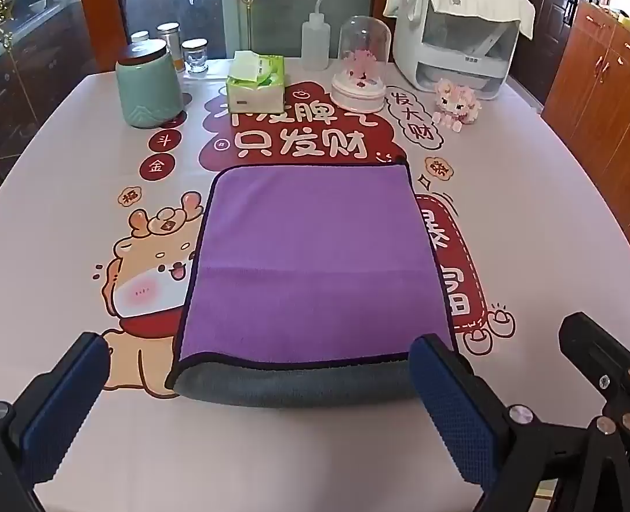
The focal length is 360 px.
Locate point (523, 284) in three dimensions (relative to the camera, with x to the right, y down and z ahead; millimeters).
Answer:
(283, 42, 421)

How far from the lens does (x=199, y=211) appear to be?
17.31 inches

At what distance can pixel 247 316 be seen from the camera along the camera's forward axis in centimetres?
35.7

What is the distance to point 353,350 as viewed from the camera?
1.143 ft

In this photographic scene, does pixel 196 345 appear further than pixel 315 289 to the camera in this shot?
No

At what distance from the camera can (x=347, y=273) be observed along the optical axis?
1.317 ft

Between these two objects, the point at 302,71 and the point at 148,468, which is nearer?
the point at 148,468

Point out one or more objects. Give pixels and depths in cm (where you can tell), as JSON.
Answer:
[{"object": "green canister", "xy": [150, 83], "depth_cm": 47.8}, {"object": "tissue pack", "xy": [255, 82], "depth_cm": 54.1}, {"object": "white appliance", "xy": [459, 28], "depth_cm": 58.6}, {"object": "glass dome", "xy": [359, 72]}]

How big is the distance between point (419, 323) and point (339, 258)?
4.68 inches

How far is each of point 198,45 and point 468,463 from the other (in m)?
0.80

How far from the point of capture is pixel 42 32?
0.61 metres

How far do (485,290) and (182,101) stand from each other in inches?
22.69

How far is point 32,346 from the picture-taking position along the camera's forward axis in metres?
0.30

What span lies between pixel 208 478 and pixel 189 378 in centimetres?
9.6

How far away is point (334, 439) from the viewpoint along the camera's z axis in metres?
0.30

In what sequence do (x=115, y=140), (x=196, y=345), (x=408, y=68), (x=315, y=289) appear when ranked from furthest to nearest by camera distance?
(x=408, y=68)
(x=115, y=140)
(x=315, y=289)
(x=196, y=345)

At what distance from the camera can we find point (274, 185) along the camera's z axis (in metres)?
0.47

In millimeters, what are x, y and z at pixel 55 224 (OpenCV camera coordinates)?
(-360, -40, 401)
